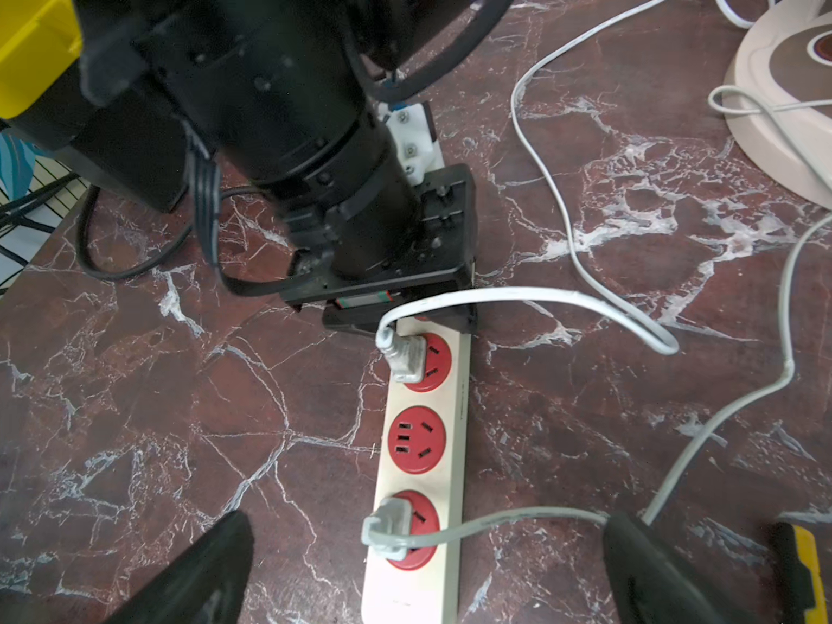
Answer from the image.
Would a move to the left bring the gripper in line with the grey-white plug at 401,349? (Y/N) Y
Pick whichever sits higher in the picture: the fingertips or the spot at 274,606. The fingertips
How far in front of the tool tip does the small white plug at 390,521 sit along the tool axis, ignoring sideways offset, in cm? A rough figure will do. 6 cm
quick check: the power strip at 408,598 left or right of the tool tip Left
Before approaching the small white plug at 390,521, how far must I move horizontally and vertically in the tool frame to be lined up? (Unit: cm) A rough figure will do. 2 cm left / 8 cm down
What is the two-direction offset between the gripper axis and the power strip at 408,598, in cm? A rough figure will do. 1 cm left / 12 cm down
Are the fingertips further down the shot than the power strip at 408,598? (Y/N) N
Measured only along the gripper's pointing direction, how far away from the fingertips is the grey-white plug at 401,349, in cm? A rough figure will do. 12 cm
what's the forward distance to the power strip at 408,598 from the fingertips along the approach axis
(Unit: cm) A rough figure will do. 5 cm
